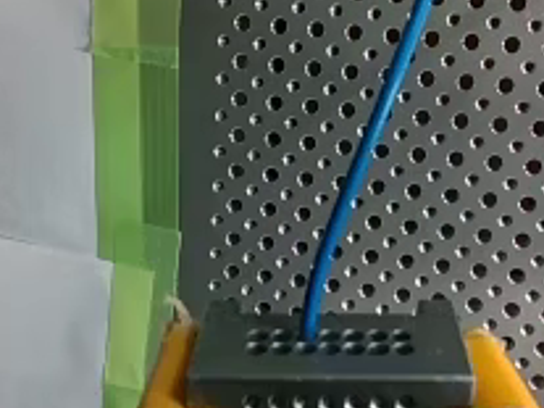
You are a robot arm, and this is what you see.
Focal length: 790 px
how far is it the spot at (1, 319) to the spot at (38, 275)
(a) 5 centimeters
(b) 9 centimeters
a
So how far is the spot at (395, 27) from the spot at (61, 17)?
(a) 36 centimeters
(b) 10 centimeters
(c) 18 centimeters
c
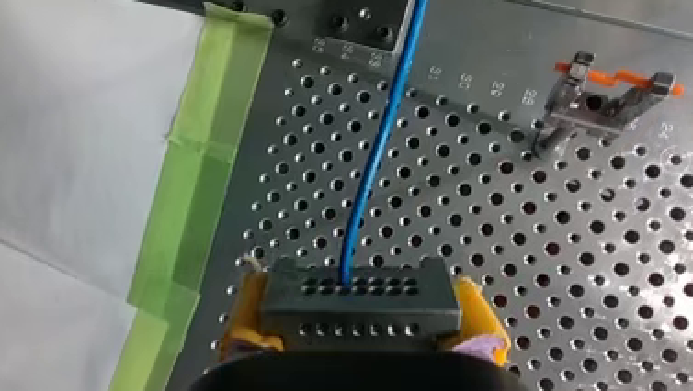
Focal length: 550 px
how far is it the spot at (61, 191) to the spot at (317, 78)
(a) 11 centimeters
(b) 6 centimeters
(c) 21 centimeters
c
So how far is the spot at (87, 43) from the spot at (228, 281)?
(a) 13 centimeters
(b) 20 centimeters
b
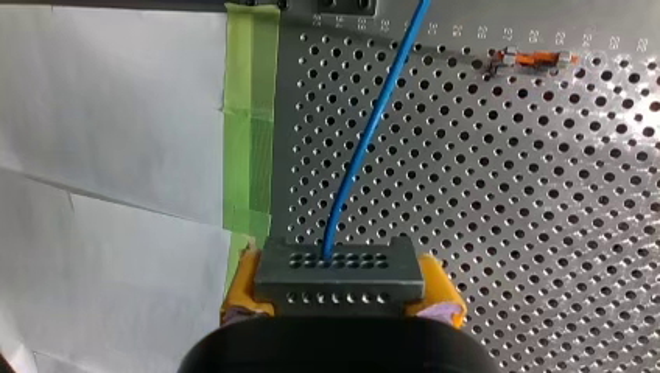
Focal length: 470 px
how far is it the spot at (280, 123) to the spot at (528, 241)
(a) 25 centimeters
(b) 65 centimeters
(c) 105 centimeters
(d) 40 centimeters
a
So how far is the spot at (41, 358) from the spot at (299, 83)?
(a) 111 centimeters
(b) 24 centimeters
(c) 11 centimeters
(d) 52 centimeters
d
